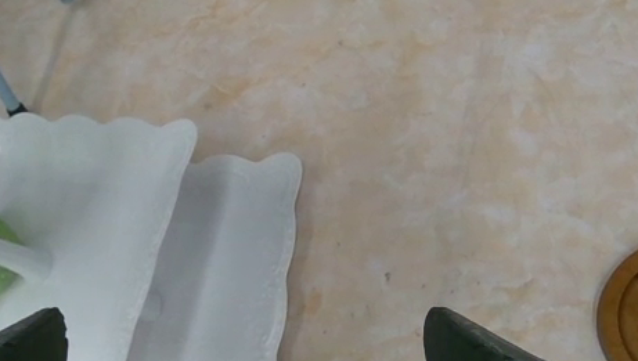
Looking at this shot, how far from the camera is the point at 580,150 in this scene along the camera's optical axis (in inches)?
16.84

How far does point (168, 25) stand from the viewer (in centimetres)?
58.3

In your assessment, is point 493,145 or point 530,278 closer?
point 530,278

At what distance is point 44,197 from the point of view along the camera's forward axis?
14.59 inches

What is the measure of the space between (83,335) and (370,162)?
24.6 cm

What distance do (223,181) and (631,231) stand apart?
0.947 feet

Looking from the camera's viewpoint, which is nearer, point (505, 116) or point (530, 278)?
point (530, 278)

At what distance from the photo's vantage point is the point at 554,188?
0.421 meters

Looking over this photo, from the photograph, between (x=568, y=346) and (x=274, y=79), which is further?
(x=274, y=79)

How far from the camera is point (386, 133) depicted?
47.2 cm

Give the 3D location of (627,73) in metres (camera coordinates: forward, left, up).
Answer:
(0.441, -0.211, 0.072)

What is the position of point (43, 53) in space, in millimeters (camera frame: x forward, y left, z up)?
(619, 291, 135)

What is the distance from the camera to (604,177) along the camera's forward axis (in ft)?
1.362

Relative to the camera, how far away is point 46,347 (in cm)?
12.4

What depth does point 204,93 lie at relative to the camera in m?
0.537

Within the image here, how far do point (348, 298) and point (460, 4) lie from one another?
251 millimetres

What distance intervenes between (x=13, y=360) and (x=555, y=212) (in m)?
0.376

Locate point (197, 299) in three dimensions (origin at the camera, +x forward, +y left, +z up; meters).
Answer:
(0.450, 0.094, -0.092)

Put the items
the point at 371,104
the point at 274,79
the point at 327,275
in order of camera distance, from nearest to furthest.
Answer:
the point at 327,275 < the point at 371,104 < the point at 274,79

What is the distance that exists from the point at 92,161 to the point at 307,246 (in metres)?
0.170

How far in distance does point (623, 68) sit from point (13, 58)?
575 mm

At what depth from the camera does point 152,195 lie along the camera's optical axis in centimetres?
33.5

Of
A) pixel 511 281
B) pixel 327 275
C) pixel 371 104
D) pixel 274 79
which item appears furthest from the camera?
pixel 274 79
